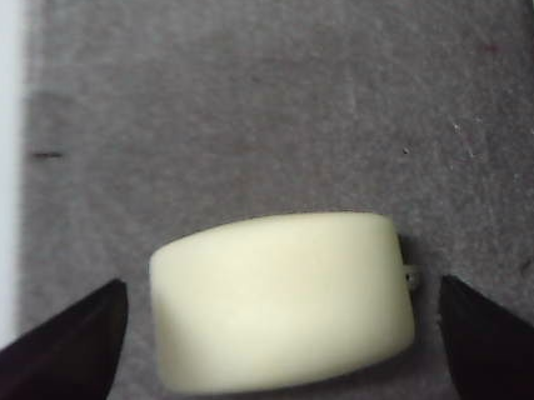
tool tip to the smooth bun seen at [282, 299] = 0.1 in
